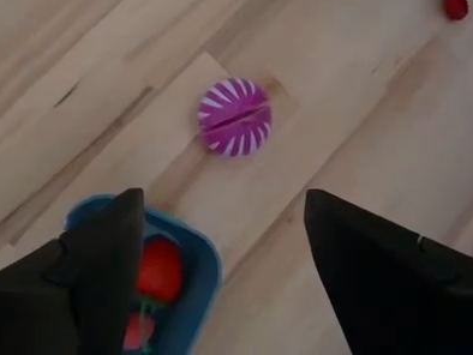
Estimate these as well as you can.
The alignment correction needed for the large red oval fruit @ (159, 281) in the gripper frame is 0.032 m left and 0.122 m down.
The approach-axis offset between the TCP and the large red oval fruit @ (159, 281) is 0.119 m.
